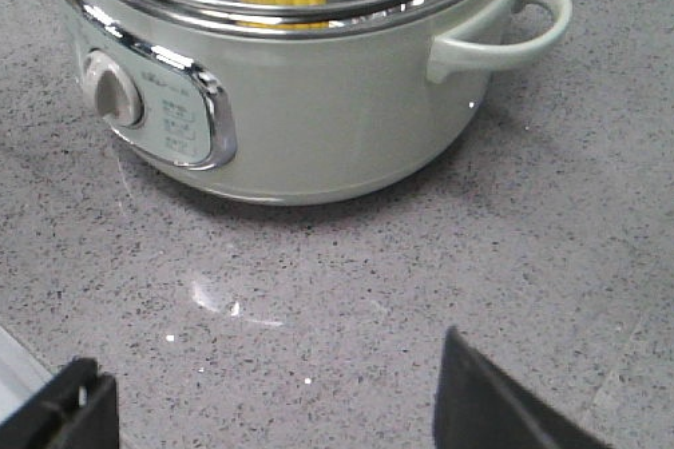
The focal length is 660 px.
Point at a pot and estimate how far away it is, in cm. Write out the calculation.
Pixel: (257, 103)
Endpoints: (76, 60), (534, 60)
Span in pixels = 534 - 76 = 458 px
Real span ≈ 21.6 cm
Depth = focal length * real span / span in pixels = 660 * 21.6 / 458 = 31.1 cm
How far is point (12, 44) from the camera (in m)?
0.476
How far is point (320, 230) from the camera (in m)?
0.375
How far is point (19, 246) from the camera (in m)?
0.373
